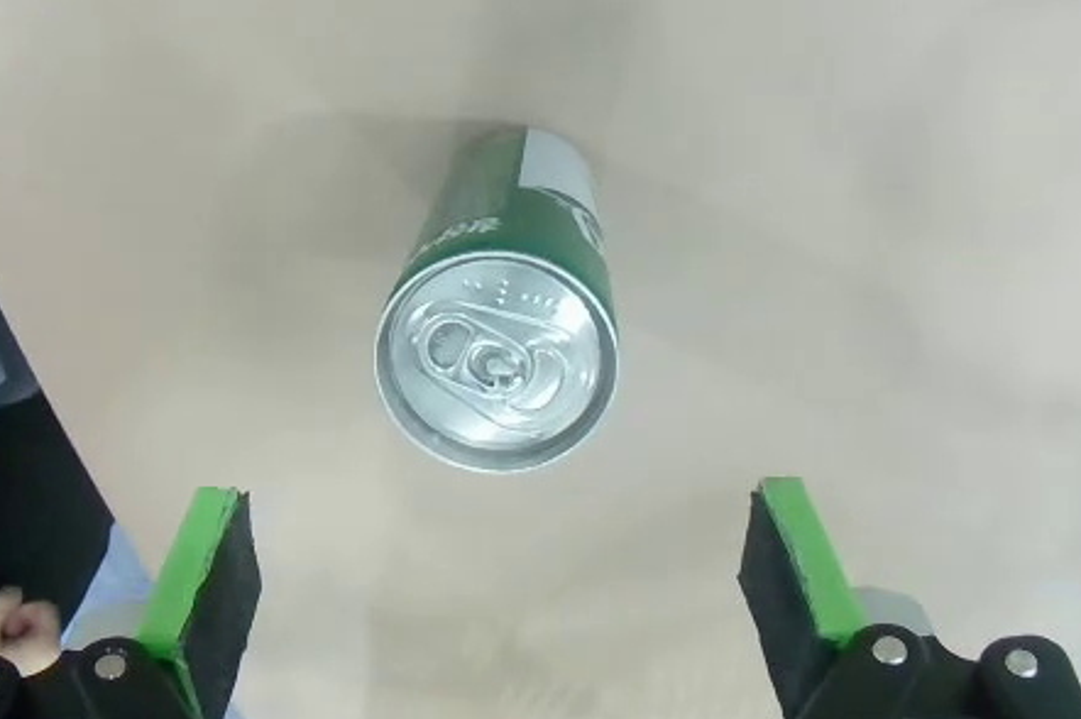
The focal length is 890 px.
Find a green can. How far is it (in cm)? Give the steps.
Pixel: (495, 363)
Opposite edges: (390, 299), (612, 299)
Span in the image = 612 - 390 = 222 px
Physical span ≈ 4.5 cm
Depth = focal length · physical span / span in the image = 890 · 4.5 / 222 = 18.0 cm
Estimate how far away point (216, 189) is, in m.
0.313
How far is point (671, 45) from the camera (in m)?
0.278
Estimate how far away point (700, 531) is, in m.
0.343
